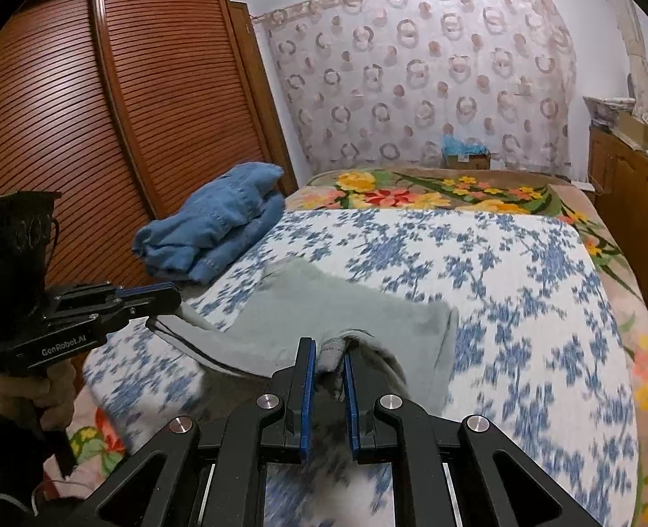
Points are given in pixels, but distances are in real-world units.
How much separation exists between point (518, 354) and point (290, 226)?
16.22 inches

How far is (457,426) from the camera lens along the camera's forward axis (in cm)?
6.7

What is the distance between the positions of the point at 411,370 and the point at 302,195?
120.6 centimetres

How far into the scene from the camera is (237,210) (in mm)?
426

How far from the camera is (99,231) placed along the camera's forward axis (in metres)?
0.690

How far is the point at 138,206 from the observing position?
813 mm

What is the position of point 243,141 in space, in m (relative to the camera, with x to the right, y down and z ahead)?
(-0.370, -0.563, 1.193)

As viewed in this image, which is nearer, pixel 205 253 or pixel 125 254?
pixel 205 253

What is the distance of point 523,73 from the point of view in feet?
3.895

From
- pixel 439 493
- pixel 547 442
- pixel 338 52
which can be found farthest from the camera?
pixel 338 52

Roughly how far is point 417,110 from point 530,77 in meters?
0.870

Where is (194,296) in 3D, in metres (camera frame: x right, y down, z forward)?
(-0.194, 0.048, 0.397)

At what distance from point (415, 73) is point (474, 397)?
2.022m

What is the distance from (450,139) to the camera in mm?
1710

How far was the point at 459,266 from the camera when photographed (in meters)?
0.310

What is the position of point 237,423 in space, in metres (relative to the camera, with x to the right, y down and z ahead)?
(-0.023, 0.042, 0.065)

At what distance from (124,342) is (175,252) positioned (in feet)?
0.520

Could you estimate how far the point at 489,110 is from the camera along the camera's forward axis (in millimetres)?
1469

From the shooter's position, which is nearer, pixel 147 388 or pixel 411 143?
pixel 147 388

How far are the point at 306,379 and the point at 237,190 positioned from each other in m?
0.407

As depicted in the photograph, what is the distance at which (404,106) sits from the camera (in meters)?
1.732

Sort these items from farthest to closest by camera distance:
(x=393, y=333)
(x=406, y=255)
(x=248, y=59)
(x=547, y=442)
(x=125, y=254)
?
(x=248, y=59)
(x=125, y=254)
(x=406, y=255)
(x=393, y=333)
(x=547, y=442)

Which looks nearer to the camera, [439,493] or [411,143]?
[439,493]
